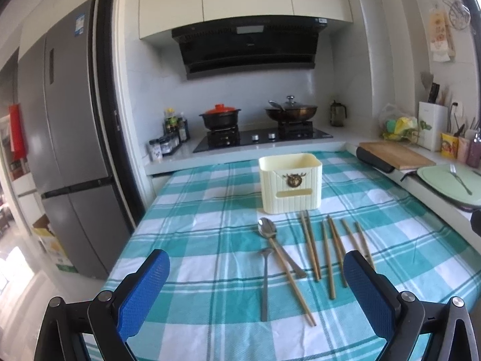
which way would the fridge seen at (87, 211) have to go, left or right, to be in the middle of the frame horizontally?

right

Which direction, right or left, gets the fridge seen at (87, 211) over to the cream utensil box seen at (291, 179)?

right

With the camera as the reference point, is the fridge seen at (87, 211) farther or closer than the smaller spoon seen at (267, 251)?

farther

